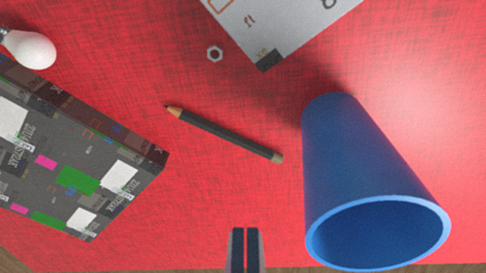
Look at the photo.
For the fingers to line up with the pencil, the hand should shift 1.6 cm left.
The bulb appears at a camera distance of 16.7 cm.
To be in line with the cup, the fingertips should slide 5.1 cm right.
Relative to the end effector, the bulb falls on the left.
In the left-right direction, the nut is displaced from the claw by 1.9 cm left.
